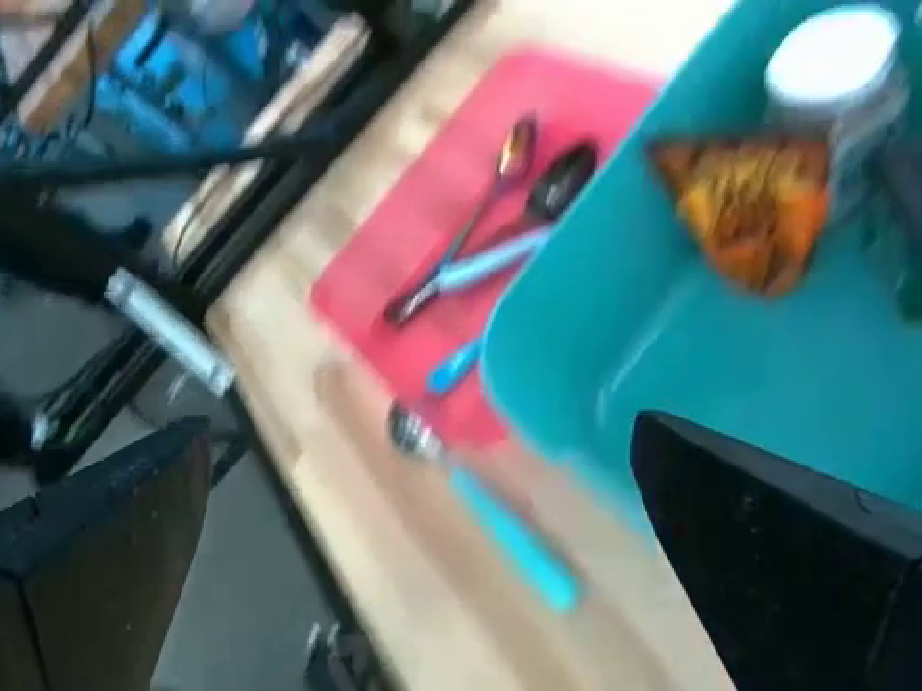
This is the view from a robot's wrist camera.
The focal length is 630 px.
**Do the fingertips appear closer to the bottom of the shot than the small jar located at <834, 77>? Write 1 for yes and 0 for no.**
1

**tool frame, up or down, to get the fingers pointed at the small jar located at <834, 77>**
up

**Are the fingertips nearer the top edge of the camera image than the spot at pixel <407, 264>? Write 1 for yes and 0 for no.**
0

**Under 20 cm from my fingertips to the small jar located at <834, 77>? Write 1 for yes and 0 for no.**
0

